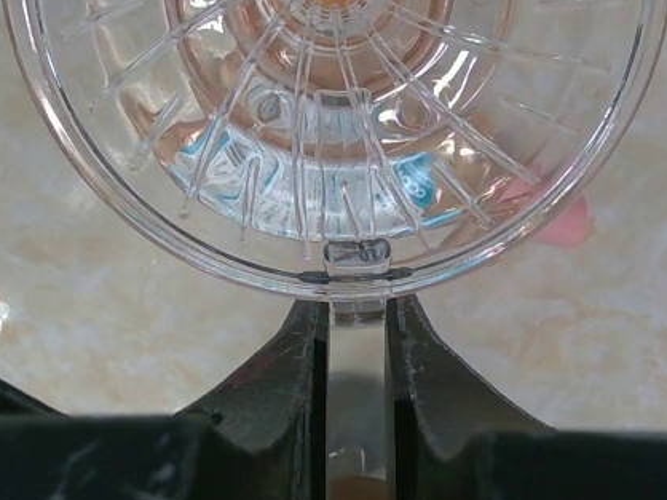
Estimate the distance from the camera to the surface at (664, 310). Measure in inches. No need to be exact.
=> ~15 inches.
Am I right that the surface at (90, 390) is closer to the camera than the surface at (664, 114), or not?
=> No.
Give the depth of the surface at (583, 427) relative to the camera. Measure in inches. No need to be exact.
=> ~16 inches.
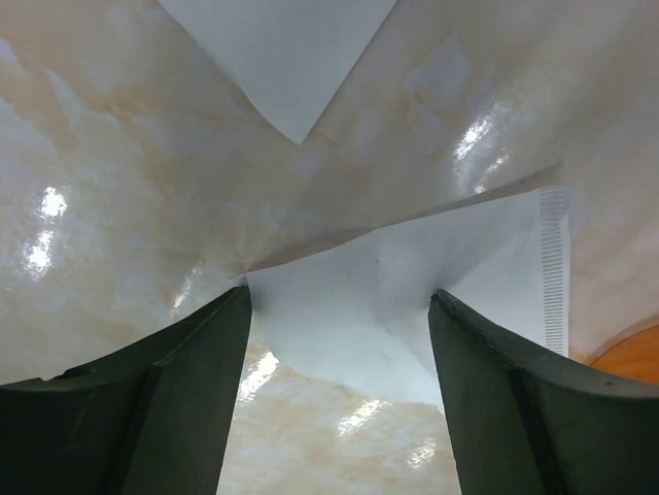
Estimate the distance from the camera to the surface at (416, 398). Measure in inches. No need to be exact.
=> ~7 inches.
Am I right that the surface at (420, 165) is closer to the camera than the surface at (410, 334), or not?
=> Yes.
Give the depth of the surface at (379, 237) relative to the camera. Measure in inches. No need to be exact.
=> ~5 inches.
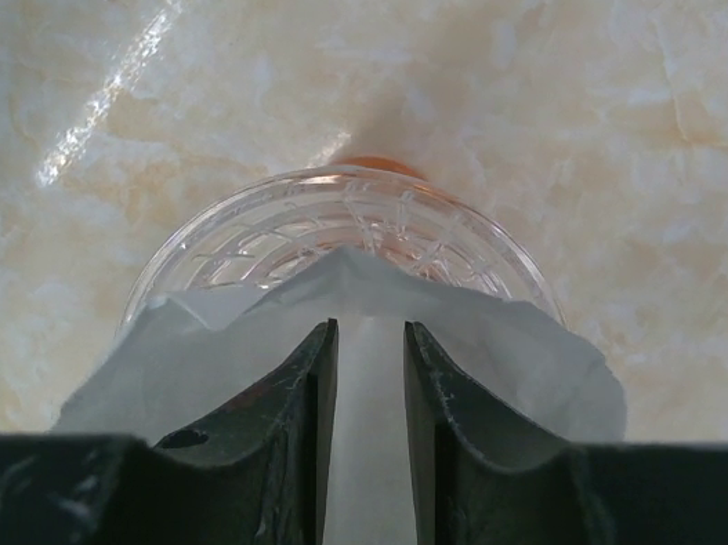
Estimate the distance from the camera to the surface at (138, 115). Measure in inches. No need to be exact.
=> ~12 inches.
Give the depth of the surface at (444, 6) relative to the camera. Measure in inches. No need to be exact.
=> ~11 inches.
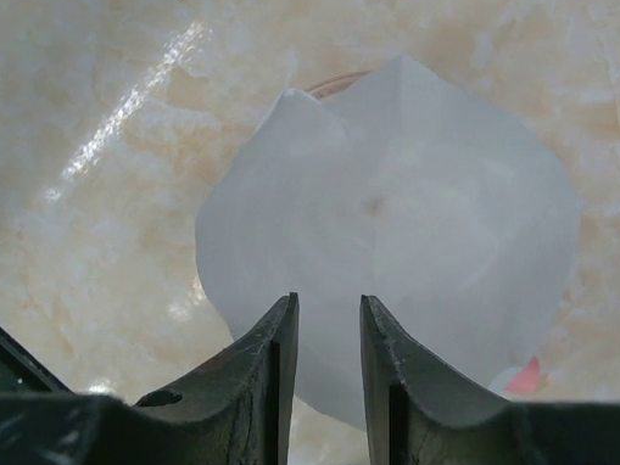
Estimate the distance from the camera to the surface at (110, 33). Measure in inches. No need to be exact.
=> ~14 inches.
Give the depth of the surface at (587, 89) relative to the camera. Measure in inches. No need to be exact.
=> ~13 inches.
